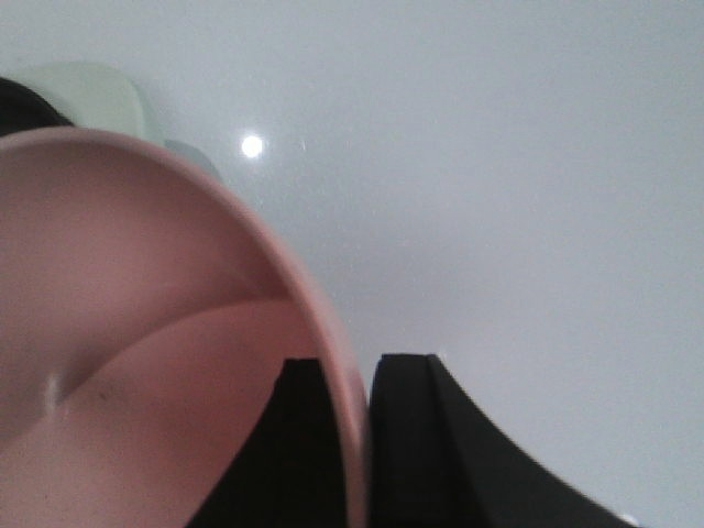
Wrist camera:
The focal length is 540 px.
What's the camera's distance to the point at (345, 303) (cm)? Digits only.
28.7
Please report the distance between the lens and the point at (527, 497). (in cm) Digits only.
6.8
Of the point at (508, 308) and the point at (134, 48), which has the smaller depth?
point at (508, 308)
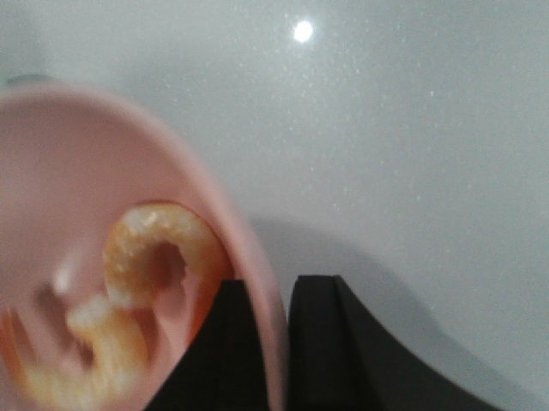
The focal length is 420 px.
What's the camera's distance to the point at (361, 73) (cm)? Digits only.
14.3
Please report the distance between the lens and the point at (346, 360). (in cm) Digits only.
8.4
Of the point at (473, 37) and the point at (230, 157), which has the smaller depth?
point at (473, 37)
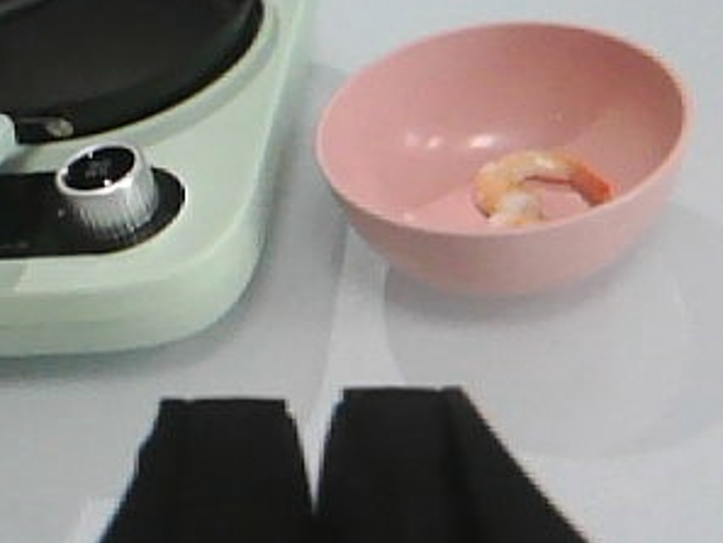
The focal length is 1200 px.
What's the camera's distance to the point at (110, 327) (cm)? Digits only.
40.7
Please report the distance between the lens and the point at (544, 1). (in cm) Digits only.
60.0
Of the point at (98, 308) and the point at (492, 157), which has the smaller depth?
point at (98, 308)
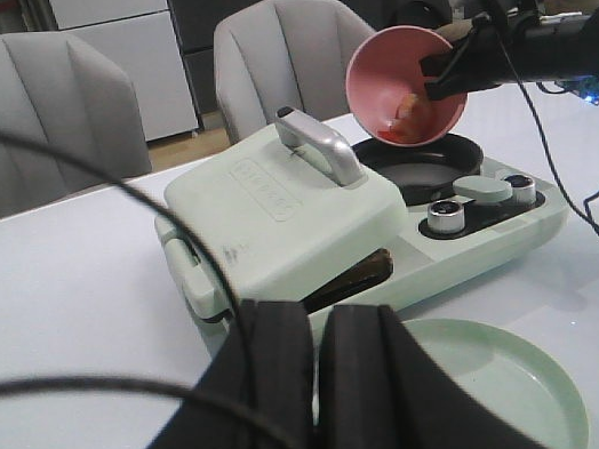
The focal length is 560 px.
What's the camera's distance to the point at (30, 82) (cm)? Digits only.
161.0
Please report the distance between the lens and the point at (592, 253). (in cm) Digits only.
54.6
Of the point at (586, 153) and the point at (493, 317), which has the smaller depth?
point at (493, 317)
